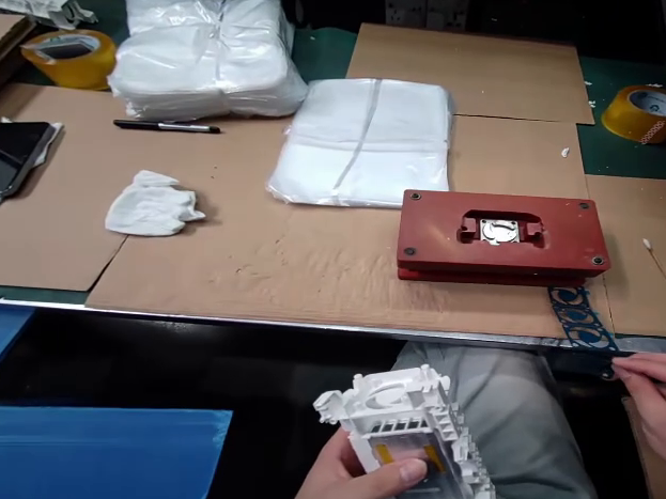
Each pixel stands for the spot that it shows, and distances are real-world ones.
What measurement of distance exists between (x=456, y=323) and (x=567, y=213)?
194 mm

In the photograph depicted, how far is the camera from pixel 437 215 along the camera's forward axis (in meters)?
0.345

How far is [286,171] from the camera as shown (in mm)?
477

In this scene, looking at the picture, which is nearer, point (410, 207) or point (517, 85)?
point (410, 207)

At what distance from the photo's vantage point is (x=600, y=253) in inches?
11.14

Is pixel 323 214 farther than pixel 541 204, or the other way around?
pixel 323 214

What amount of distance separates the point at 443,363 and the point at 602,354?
0.610ft

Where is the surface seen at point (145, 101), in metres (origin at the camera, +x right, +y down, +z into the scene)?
(-0.222, -0.244, 0.552)

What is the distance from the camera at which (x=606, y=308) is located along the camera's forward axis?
304 millimetres

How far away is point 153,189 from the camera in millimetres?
485

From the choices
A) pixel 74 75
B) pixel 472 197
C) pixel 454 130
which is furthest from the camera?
pixel 74 75

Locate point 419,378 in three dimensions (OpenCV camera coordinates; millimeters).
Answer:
(58, 119, 221)

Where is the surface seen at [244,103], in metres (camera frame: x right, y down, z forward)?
(-0.107, -0.257, 0.549)

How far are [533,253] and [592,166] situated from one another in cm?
27.2

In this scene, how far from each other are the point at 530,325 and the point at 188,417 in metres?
0.377

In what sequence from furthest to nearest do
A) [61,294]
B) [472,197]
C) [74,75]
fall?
[74,75] > [61,294] > [472,197]

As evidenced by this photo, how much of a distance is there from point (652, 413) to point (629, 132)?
52.4cm

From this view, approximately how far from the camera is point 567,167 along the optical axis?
17.09 inches

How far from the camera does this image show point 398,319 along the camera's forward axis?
346 millimetres

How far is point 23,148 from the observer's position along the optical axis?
566 mm

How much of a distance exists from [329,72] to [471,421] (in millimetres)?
706

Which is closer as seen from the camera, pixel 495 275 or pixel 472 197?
pixel 495 275

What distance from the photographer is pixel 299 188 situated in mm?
459
